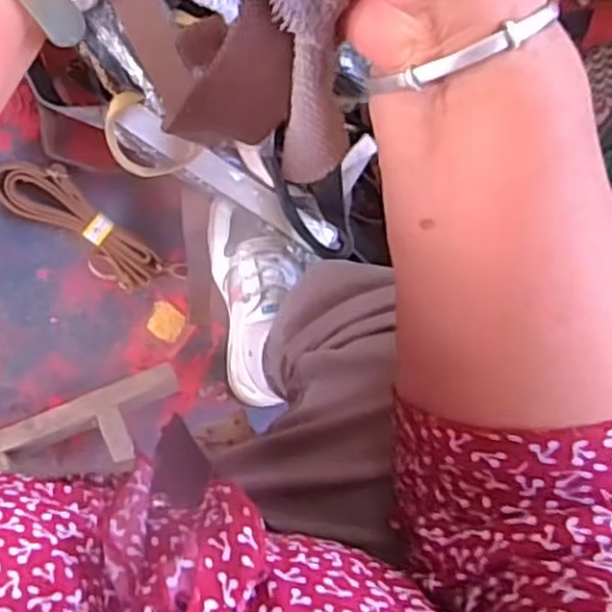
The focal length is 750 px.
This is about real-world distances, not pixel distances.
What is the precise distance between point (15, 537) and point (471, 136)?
217 mm

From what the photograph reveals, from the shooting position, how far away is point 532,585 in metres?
0.295

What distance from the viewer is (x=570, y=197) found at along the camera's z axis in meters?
0.277

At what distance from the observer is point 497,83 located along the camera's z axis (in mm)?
256

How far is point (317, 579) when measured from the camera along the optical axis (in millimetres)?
297

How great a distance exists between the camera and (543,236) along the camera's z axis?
277mm

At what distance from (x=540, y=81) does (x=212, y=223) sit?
0.567 metres

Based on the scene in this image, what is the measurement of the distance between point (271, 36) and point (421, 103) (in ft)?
0.189

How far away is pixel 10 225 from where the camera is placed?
2.424ft

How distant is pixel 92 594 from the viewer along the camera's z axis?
0.268 m

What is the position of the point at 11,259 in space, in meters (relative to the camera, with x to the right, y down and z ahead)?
(-0.312, -0.049, 0.743)

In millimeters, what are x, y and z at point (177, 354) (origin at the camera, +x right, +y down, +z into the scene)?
(-146, 53, 820)

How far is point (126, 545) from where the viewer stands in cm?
29.0

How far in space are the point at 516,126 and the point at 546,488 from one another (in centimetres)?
13.9

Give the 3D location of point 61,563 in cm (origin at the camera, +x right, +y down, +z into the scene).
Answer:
(-9.1, 9.4, 26.8)

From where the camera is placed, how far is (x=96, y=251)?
75.0 centimetres
